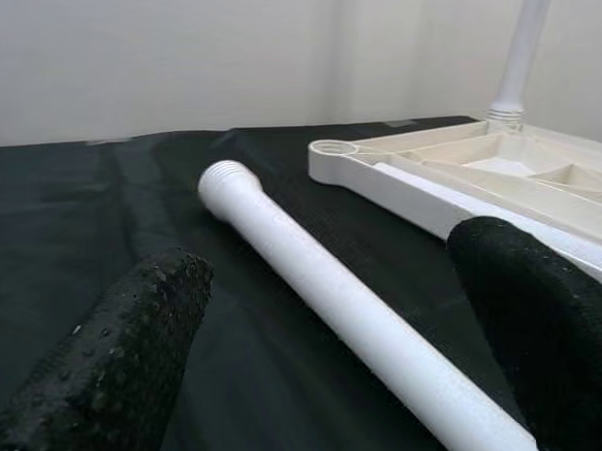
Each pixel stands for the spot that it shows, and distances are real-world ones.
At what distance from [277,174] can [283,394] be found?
11.56 inches

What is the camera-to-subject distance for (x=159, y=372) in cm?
7.2

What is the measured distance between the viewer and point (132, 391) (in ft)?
0.209

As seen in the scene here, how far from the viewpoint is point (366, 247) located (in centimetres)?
33.8

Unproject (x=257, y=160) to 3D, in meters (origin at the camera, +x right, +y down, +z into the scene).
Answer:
(-0.051, -0.077, 0.499)

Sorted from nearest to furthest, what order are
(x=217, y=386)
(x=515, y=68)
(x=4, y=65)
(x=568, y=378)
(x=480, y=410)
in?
(x=568, y=378)
(x=480, y=410)
(x=217, y=386)
(x=4, y=65)
(x=515, y=68)

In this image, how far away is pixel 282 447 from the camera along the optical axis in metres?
0.177

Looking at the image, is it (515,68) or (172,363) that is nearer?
(172,363)

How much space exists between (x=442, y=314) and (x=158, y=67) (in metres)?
0.457

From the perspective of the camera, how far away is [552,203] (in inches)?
14.65

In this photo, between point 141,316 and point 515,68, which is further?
point 515,68

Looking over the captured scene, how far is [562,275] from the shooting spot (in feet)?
0.225

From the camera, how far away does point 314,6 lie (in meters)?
0.593

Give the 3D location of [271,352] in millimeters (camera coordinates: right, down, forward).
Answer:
(-16, 68, 227)

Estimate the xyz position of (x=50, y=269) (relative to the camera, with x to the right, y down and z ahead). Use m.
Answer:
(-0.169, 0.030, 0.286)

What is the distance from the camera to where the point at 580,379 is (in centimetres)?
6.0

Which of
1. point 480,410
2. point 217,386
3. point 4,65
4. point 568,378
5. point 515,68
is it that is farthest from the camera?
point 515,68

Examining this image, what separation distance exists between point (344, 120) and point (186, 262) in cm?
64.4

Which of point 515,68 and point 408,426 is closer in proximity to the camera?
point 408,426

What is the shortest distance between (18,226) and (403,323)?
0.307 m

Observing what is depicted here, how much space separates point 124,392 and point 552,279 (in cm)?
6.9

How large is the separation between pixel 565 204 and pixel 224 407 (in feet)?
1.098

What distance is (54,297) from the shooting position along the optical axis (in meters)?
0.261
